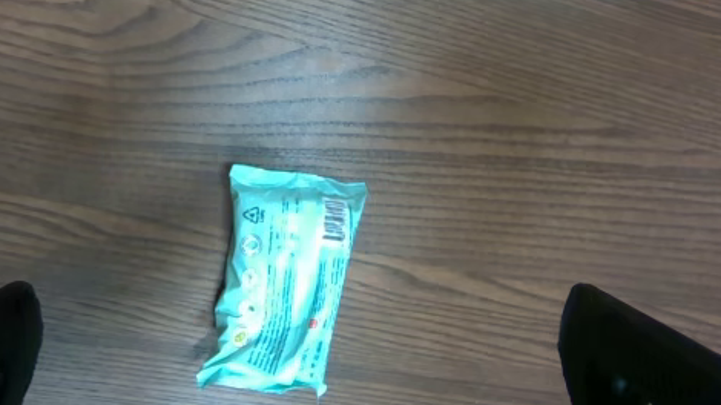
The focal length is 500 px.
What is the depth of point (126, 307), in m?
0.293
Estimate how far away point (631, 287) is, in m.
0.359
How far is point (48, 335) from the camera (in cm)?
28.5
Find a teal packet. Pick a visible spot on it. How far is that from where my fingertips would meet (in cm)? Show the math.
Where the fingertips would meet: pixel (289, 311), depth ≈ 9.5 cm
Teal packet: pixel (296, 209), depth ≈ 28.7 cm
Forward = object depth - fingertip depth = 28.7 - 9.5 = 19.2 cm
Right of the fingertips ≈ 0.2 cm
Down from the fingertips ≈ 0.9 cm
Distance = √(forward² + right² + down²) = √(19.2² + 0.2² + 0.9²) = 19.2 cm
